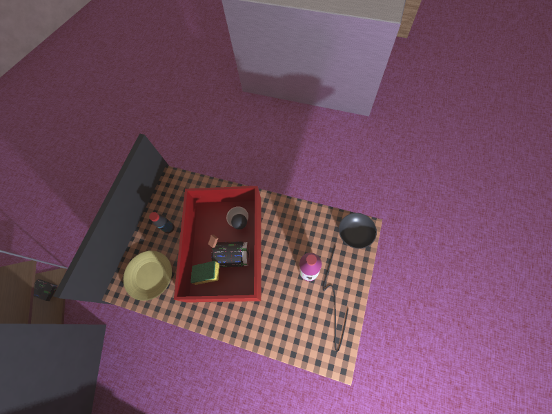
[INFO] range the plate @ [147, 275] to the jar @ [231, 254]: 33.6cm
[INFO] Distance (the bottle @ [310, 266], point [480, 49]): 228.5cm
[INFO] the ball @ [239, 221] depth: 107.4cm
[INFO] the plate @ [147, 275]/the bottle @ [310, 266] closer to camera: the bottle
